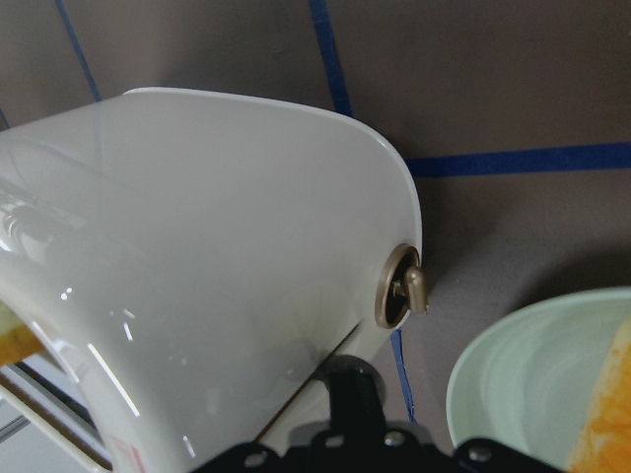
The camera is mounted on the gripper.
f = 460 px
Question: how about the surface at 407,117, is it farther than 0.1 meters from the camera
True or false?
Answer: true

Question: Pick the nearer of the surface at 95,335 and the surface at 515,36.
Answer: the surface at 95,335

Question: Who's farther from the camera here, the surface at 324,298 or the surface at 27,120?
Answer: the surface at 27,120

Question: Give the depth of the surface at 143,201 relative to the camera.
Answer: 0.153 meters

